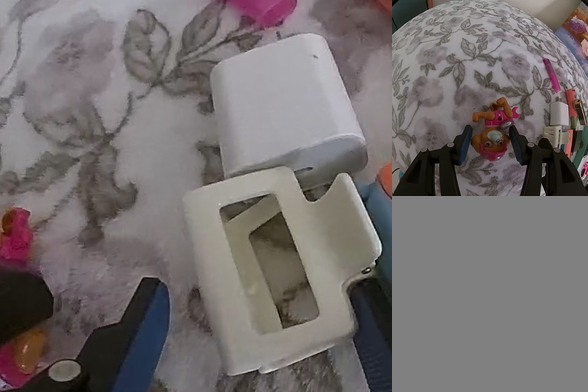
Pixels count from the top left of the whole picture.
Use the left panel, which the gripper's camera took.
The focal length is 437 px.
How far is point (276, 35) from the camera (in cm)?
17.1
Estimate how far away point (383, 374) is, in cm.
8.4
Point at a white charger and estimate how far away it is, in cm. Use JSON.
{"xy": [282, 112], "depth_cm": 12.6}
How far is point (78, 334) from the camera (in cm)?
14.4
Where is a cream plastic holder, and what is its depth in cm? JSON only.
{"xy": [282, 261], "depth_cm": 13.4}
